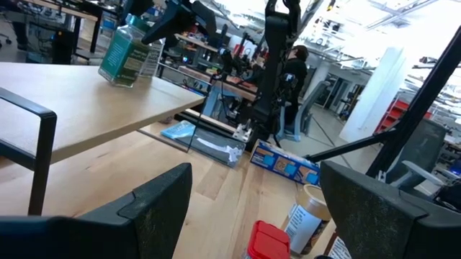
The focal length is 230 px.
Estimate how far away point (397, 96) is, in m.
4.060
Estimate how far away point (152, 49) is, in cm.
48.3
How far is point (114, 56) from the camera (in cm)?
35.7
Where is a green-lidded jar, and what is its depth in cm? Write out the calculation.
Location: (127, 53)
Edge pixels: (114, 84), (141, 19)
Span in pixels = sqrt((141 - 114)^2 + (84 - 19)^2) = 70 px
Actual span ≈ 10.9 cm
Distance = focal length * actual span / span in pixels = 230 * 10.9 / 70 = 35.8 cm
